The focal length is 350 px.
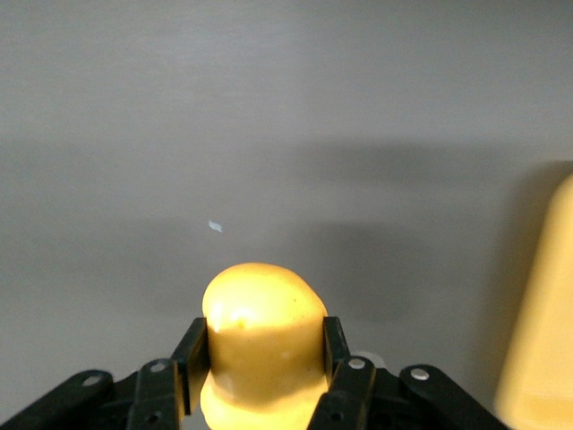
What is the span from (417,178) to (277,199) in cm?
11.3

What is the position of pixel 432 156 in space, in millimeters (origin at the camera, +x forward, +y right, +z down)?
(268, 111, -48)

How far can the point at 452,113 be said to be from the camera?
0.257m

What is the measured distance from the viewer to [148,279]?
0.318 meters

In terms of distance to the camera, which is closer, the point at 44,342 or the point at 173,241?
the point at 173,241

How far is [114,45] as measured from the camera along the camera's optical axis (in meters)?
0.254

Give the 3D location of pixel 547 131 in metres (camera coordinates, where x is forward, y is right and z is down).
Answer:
(0.257, 0.193, -0.066)

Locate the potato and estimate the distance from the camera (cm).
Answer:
(263,336), 14.0 cm

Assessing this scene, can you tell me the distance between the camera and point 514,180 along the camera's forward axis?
0.270m

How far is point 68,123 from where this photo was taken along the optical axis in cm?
27.4

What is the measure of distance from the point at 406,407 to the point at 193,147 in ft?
0.769

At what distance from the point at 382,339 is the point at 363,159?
171 millimetres

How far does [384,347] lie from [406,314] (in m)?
0.040

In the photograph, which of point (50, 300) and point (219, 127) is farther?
point (50, 300)

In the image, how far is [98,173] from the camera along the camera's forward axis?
0.940 ft

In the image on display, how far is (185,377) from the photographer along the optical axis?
4.78 inches

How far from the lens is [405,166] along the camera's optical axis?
27.1 centimetres

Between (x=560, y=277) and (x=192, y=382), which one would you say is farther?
(x=560, y=277)
